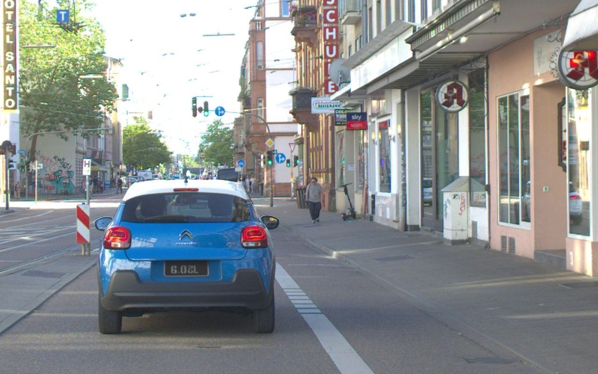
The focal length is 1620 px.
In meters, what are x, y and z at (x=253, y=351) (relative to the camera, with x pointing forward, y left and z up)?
(14.20, 0.40, -1.43)

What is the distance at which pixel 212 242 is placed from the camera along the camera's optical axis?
14677 mm

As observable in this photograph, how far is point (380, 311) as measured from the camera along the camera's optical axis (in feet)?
60.8

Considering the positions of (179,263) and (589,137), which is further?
(589,137)

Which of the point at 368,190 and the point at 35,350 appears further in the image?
the point at 368,190

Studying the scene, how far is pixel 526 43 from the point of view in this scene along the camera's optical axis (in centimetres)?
2673

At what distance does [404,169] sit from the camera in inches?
1776

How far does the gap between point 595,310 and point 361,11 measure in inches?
1451

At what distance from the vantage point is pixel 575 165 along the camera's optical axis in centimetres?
2528

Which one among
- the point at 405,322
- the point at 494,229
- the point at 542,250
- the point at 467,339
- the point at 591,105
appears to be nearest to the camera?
the point at 467,339

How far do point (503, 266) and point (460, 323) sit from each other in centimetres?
810

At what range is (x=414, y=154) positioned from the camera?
4420 cm

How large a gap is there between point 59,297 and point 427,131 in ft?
73.7

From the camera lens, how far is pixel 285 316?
58.2 ft

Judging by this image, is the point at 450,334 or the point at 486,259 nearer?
the point at 450,334

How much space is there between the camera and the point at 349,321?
56.5 feet

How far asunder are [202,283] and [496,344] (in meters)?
2.80

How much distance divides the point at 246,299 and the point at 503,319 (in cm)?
384

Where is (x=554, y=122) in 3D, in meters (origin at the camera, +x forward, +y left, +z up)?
(25.27, -3.96, 0.99)

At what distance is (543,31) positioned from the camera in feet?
81.2

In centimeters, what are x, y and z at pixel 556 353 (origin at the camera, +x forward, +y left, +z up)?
(1393, -219, -141)

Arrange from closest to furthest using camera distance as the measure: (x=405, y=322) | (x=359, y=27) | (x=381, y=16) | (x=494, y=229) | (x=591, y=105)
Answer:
(x=405, y=322) < (x=591, y=105) < (x=494, y=229) < (x=381, y=16) < (x=359, y=27)

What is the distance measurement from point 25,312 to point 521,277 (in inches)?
312
